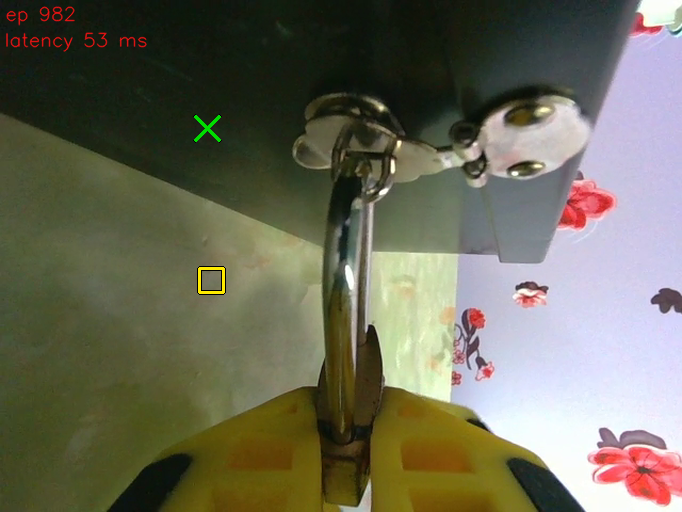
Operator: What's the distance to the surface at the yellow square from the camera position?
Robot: The surface at the yellow square appears at a camera distance of 114 mm.
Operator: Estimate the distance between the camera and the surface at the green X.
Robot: In camera coordinates, the surface at the green X has a depth of 68 mm.
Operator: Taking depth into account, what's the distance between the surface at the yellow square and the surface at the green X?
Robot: A string stretched from the surface at the yellow square to the surface at the green X would measure 55 mm.
